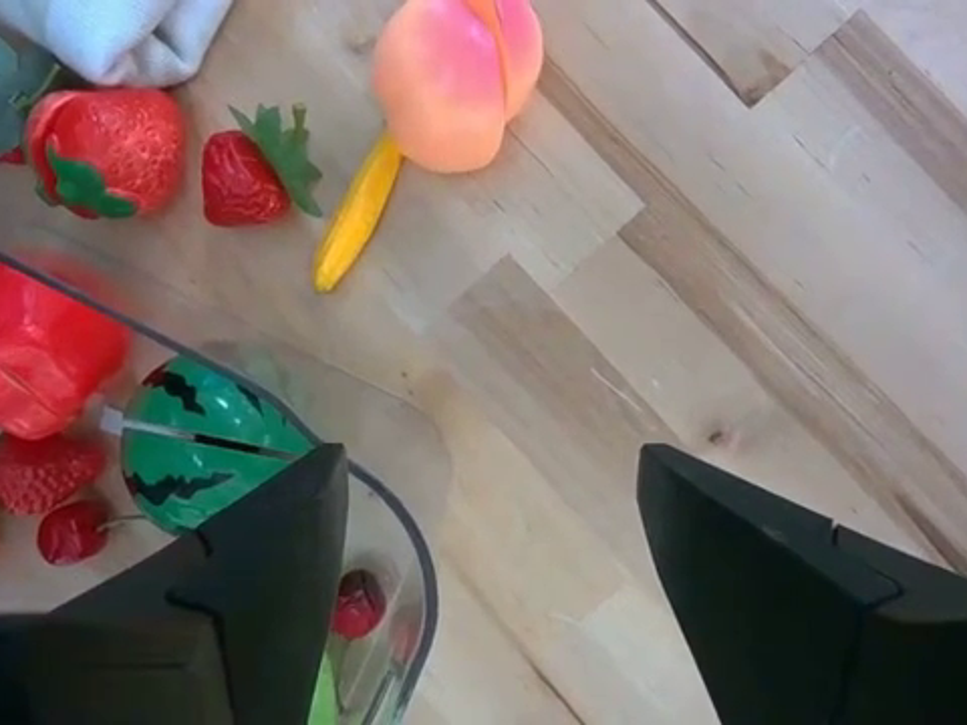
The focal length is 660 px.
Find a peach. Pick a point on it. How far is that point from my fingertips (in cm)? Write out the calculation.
Where the fingertips would meet: at (513, 471), depth: about 10.9 cm
Peach: at (458, 49), depth: about 18.3 cm
Ahead = object depth - fingertip depth = 18.3 - 10.9 = 7.4 cm
Right of the fingertips: about -0.8 cm
Down from the fingertips: about -10.5 cm
Distance = sqrt(ahead^2 + right^2 + down^2) = sqrt(7.4^2 + (-0.8)^2 + (-10.5)^2) = 12.9 cm
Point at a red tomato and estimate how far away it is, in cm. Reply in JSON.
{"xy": [29, 349], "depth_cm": 19.3}
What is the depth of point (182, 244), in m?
0.242
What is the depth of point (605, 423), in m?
0.226
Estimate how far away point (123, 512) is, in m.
0.252
